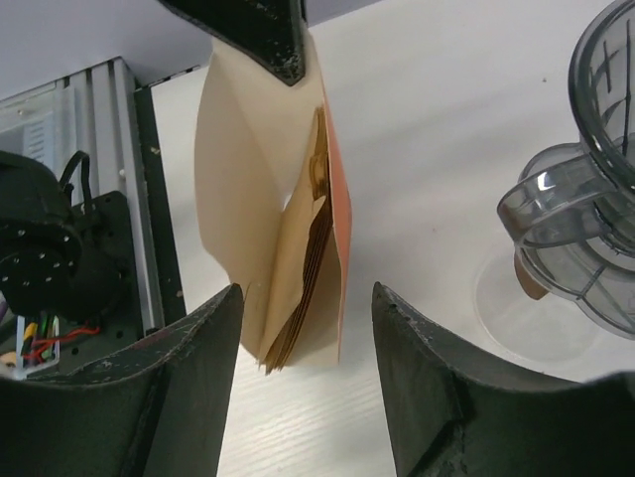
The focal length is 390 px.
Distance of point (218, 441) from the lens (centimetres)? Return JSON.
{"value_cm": 11}
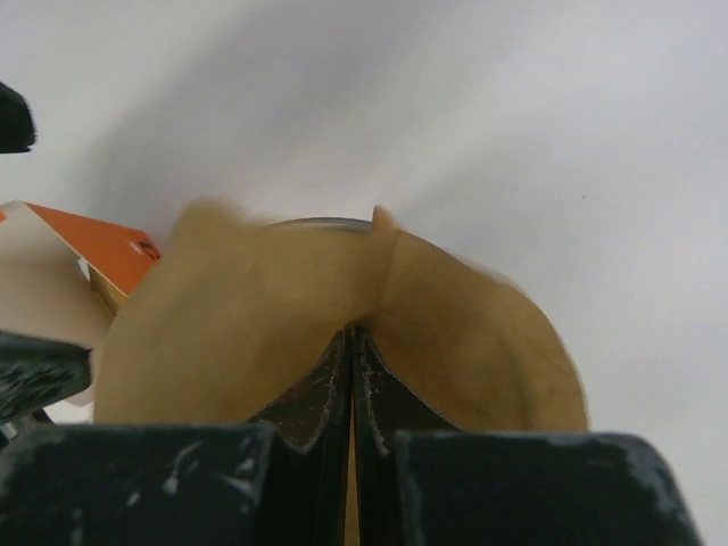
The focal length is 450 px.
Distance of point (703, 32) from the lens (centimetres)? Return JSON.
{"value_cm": 29}
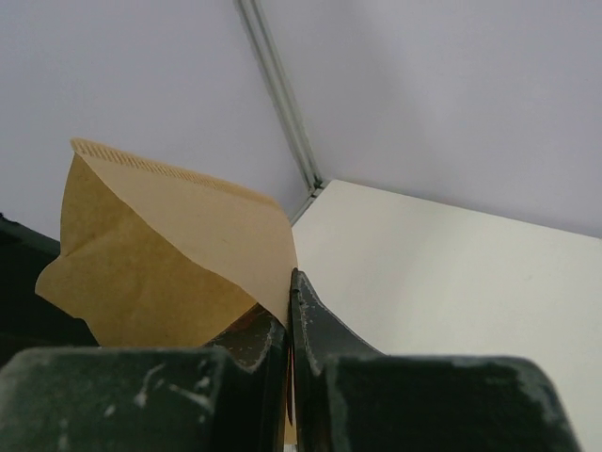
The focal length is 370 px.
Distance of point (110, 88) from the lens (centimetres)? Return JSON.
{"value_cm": 51}
